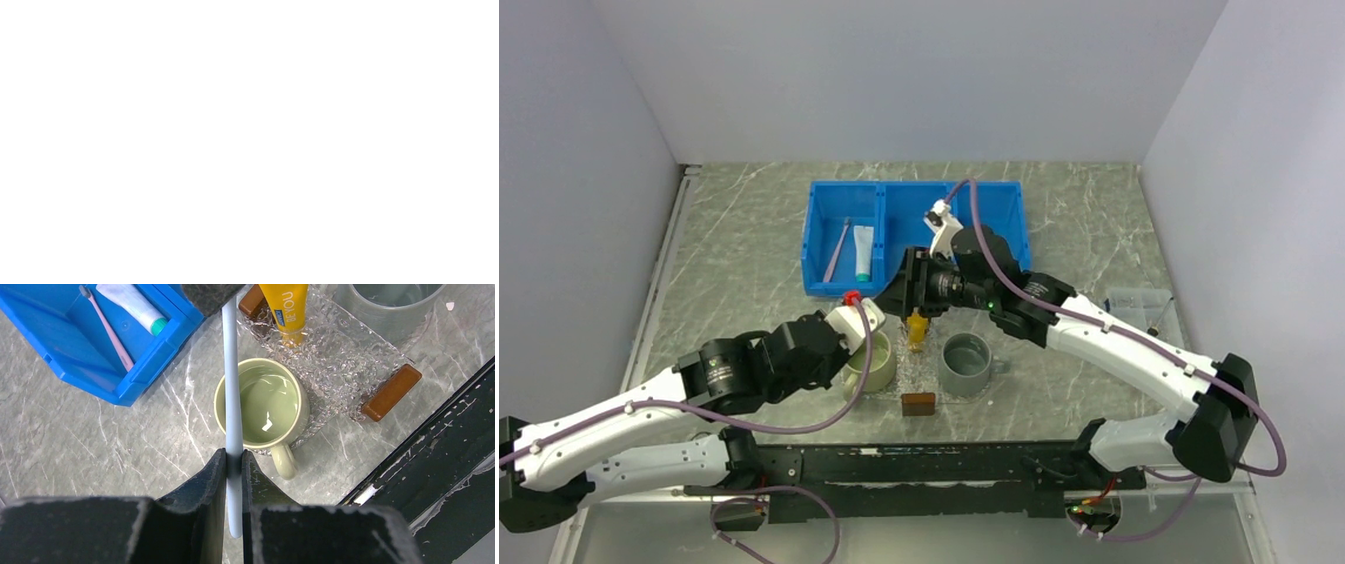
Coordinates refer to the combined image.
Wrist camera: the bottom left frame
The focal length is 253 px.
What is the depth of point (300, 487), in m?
0.328
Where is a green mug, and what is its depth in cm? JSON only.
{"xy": [263, 403], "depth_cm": 33.3}
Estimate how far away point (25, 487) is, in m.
0.445
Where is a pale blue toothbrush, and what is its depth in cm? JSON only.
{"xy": [231, 371], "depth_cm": 12.7}
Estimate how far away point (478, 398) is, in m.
0.282
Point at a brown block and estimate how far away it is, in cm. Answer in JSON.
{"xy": [391, 391], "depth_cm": 23.3}
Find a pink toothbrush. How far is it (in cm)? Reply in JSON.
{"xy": [107, 327], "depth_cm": 39.8}
